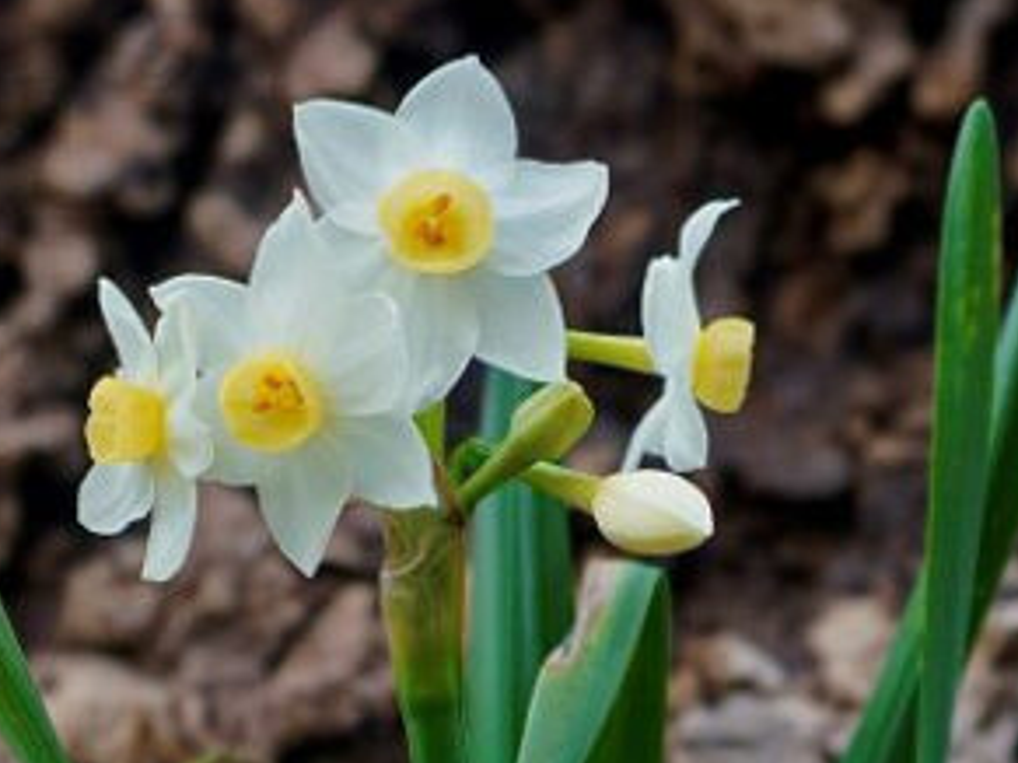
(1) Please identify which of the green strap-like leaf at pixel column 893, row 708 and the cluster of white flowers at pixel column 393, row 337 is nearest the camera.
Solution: the cluster of white flowers
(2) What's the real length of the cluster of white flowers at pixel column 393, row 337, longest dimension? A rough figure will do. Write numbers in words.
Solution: six centimetres
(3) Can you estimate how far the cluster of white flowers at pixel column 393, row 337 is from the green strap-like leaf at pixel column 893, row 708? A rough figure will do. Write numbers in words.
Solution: nine centimetres
